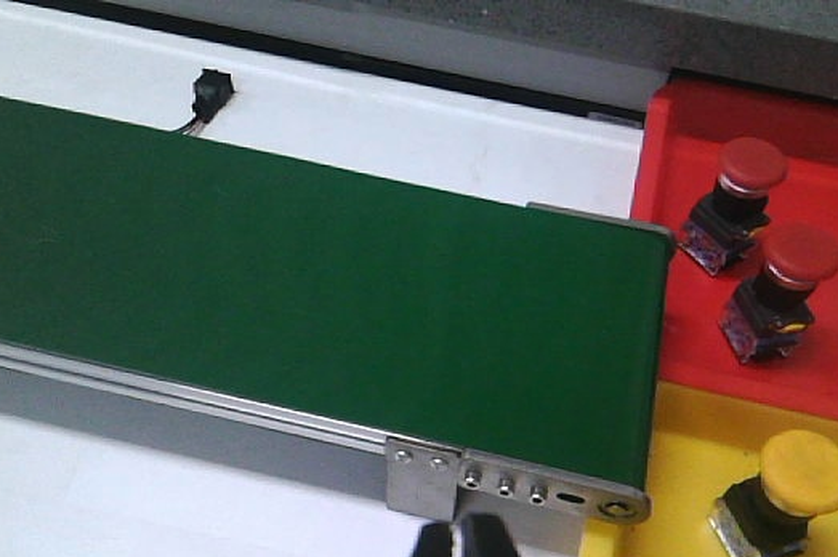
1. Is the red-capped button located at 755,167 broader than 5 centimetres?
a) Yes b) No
b
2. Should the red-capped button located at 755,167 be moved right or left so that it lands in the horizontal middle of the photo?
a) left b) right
a
